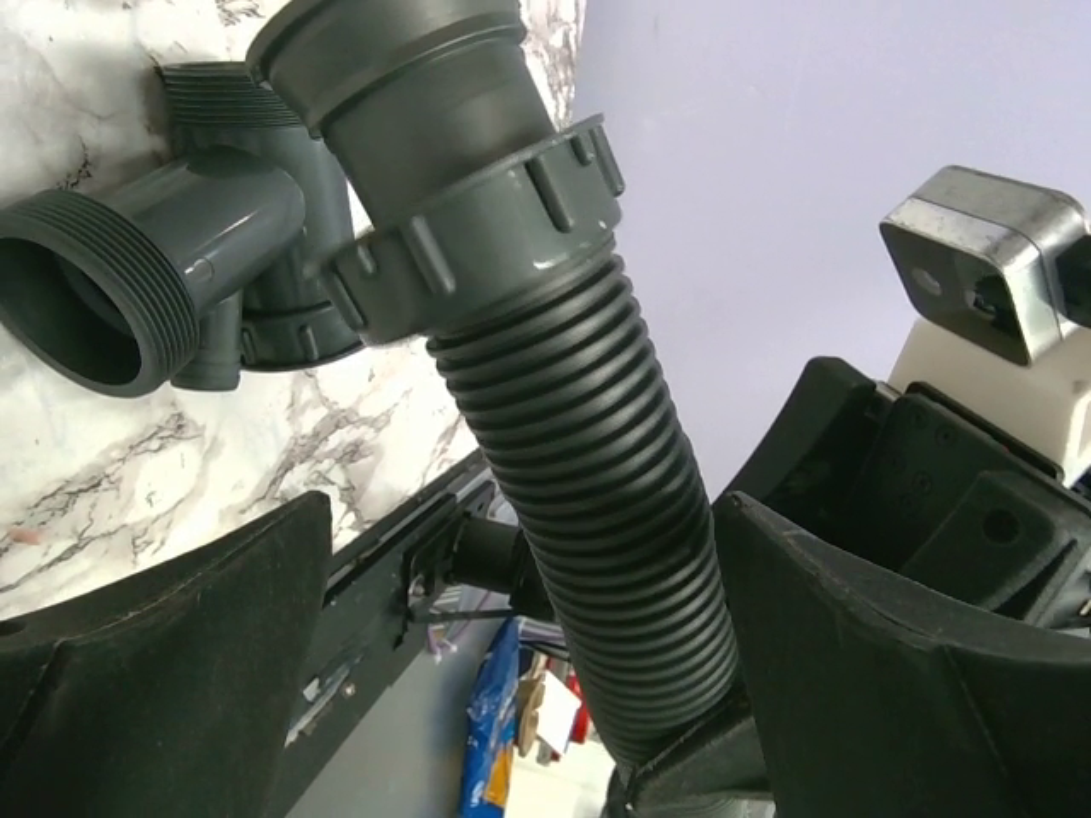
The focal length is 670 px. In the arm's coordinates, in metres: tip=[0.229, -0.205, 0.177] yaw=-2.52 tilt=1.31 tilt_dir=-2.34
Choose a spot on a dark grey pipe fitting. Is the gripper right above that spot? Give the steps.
Dark grey pipe fitting: pixel (111, 280)
Going straight down, the gripper lands at: (521, 501)
Error right in the picture ≈ 0.019 m (measured parallel to the ground, though from here the point appears left of the landing spot)
Error up in the picture ≈ 0.030 m
Picture right, in the arm's axes = (cos(yaw), sin(yaw)) = (cos(-2.52), sin(-2.52)) = (-0.813, -0.582)
Picture up, in the arm's axes = (-sin(yaw), cos(yaw)) = (0.582, -0.813)
Move = error right × picture right + error up × picture up = 0.019 × (-0.813, -0.582) + 0.030 × (0.582, -0.813) = (0.002, -0.035) m
Goal = tip + move = (0.229, -0.205) + (0.002, -0.035) = (0.231, -0.240) m
Distance to move = √(0.002² + (-0.035)²) = 0.035 m
Lined up (within 0.02 m)? 0.035 ≥ 0.02, so no
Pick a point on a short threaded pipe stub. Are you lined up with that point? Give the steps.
Short threaded pipe stub: pixel (126, 311)
Going straight down, the gripper lands at: (521, 501)
Error right in the picture ≈ 0.018 m (measured parallel to the ground, though from here the point appears left of the landing spot)
Error up in the picture ≈ 0.022 m
Picture right, in the arm's axes = (cos(yaw), sin(yaw)) = (cos(-2.52), sin(-2.52)) = (-0.813, -0.582)
Picture up, in the arm's axes = (-sin(yaw), cos(yaw)) = (0.582, -0.813)
Move = error right × picture right + error up × picture up = 0.018 × (-0.813, -0.582) + 0.022 × (0.582, -0.813) = (-0.002, -0.028) m
Goal = tip + move = (0.229, -0.205) + (-0.002, -0.028) = (0.227, -0.233) m
Distance to move = √((-0.002)² + (-0.028)²) = 0.028 m
Lined up (within 0.02 m)? 0.028 ≥ 0.02, so no
